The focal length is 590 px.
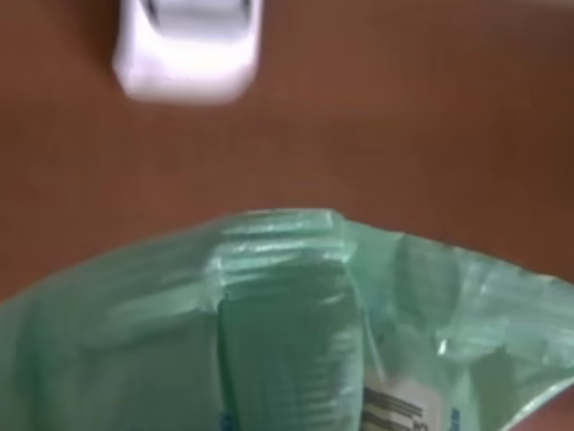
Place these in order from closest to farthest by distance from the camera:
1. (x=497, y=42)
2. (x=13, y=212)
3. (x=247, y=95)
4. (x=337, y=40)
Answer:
(x=13, y=212) < (x=247, y=95) < (x=337, y=40) < (x=497, y=42)

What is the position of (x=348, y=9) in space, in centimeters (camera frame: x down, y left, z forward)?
(-19.4, -5.7, 55.0)

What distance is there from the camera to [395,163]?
1.822ft

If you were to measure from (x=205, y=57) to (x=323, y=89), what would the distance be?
149 millimetres

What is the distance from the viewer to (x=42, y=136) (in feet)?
1.349

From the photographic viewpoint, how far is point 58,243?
0.409m

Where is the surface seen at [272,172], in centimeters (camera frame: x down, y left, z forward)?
(-3.6, 1.3, 49.4)

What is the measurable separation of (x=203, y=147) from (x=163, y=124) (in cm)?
3.7

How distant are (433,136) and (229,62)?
248 millimetres

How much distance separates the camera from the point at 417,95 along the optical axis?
57.7 centimetres

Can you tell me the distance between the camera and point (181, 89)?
17.64 inches

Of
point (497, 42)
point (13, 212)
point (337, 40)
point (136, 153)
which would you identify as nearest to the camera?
point (13, 212)

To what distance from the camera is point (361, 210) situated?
530 mm

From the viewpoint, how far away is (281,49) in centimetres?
51.2

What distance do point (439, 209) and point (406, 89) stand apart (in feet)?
0.391

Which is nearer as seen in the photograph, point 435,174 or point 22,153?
point 22,153

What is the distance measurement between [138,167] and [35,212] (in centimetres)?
8.2

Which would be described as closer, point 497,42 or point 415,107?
point 415,107

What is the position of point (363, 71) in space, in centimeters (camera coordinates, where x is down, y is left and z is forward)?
(-13.5, -7.0, 55.0)

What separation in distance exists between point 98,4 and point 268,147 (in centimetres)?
17.7

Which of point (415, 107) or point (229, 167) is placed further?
point (415, 107)

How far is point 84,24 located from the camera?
434 millimetres

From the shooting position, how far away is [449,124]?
592 mm
